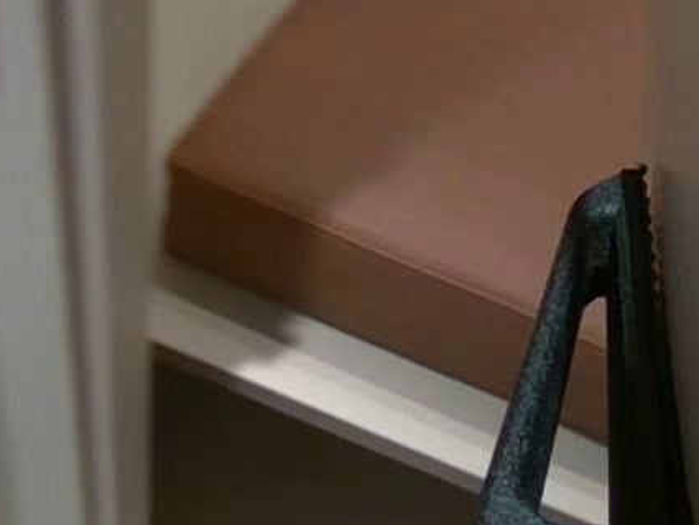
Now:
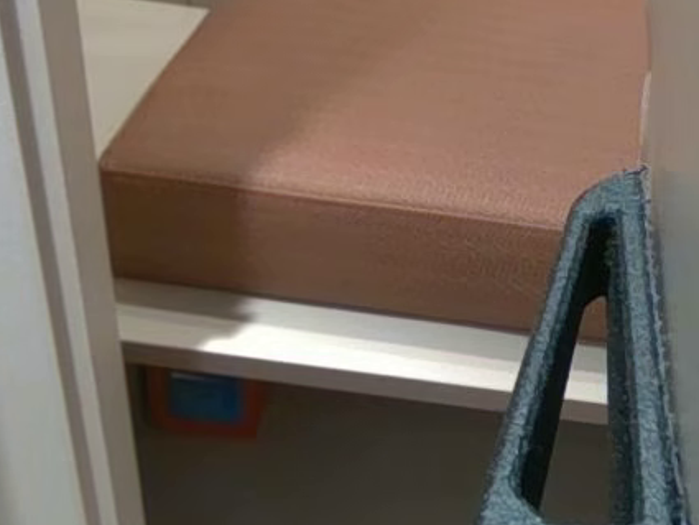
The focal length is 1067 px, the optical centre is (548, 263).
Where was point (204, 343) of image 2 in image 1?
[241, 365]
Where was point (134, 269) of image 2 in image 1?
[191, 255]
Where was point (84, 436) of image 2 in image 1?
[94, 467]
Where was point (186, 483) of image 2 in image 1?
[219, 391]
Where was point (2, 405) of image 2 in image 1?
[17, 426]
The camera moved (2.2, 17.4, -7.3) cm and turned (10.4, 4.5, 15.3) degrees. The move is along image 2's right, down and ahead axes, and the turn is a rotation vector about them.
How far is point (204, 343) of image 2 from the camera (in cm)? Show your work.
Match in image 1: (241, 365)
Lens distortion: small
Corrected for the turn = (241, 365) rotated by (-10.4, -4.5, -15.3) degrees = (201, 665)
Disparity in y = 665 - 343 = 322 px
Pixels from centre = 665 - 263 = 402 px
Depth = (focal length * move down - pixels from centre * move ahead) / disparity = (1067 * 17.4 - 402 * (-7.3)) / 322 = (18565.8 - (-2934.6)) / 322 = 21500.4 / 322 = 66.8 cm
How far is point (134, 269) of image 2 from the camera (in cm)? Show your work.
Match in image 1: (191, 255)
Lens distortion: small
Corrected for the turn = (191, 255) rotated by (-10.4, -4.5, -15.3) degrees = (124, 563)
Disparity in y = 563 - 269 = 294 px
Pixels from centre = 563 - 263 = 300 px
Depth = (focal length * move down - pixels from centre * move ahead) / disparity = (1067 * 17.4 - 300 * (-7.3)) / 294 = (18565.8 - (-2190)) / 294 = 20755.8 / 294 = 70.6 cm
